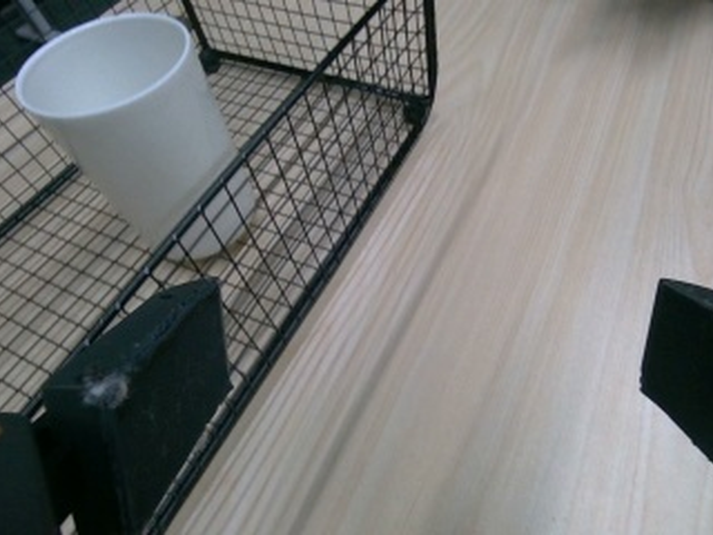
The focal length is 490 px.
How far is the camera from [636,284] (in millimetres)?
234

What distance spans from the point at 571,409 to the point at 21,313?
0.955 feet

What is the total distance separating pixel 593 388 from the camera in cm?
20.8

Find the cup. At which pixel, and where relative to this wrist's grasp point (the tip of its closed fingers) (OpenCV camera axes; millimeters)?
(137, 123), offset (-103, -63, 82)

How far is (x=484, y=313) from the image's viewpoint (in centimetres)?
23.8

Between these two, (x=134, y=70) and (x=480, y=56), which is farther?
(x=480, y=56)

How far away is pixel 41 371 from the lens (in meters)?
0.254

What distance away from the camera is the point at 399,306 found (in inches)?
9.77

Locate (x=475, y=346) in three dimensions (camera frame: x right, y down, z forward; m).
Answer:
(0.057, 0.038, 0.229)

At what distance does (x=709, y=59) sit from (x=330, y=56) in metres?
0.298

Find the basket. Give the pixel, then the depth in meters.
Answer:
[366, 123], 0.332 meters

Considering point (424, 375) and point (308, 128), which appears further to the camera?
point (308, 128)

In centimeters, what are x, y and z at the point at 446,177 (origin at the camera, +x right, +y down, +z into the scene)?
(5.6, -5.6, 29.6)

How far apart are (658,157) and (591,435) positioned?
18.2 centimetres

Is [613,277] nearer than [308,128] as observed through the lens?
Yes

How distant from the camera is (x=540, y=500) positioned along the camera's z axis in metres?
0.187

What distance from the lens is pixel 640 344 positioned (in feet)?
0.707

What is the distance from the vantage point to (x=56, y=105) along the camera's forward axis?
0.225 meters

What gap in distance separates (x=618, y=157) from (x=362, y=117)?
16.9 cm
